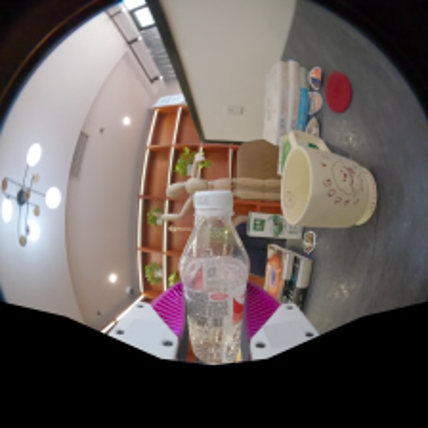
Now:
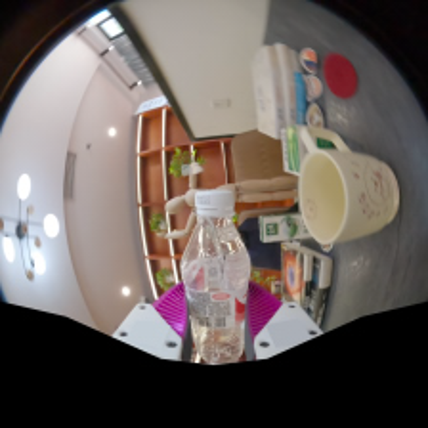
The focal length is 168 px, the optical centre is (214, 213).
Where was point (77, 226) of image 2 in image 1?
[77, 205]
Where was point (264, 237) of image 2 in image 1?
[251, 232]
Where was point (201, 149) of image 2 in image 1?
[209, 153]
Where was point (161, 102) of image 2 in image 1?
[178, 100]
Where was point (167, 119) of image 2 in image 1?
[181, 117]
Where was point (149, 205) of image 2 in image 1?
[151, 198]
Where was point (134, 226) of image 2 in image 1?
[132, 216]
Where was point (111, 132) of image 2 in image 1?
[126, 121]
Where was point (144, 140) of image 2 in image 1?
[156, 134]
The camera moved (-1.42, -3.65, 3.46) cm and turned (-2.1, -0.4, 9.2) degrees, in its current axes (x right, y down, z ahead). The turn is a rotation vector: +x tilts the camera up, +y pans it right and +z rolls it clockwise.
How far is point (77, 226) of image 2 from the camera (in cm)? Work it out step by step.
In image 1: (77, 205)
Lens distortion: too large to triangulate
Depth by eye ~ 126.3 cm
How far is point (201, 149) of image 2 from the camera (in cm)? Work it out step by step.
In image 1: (209, 153)
Lens distortion: small
Corrected for the turn = (209, 153) rotated by (2.1, 0.4, -9.2) degrees = (200, 148)
Disparity in x = 200 - 201 = -1 px, too small to triangulate
Depth by eye ~ 236.3 cm
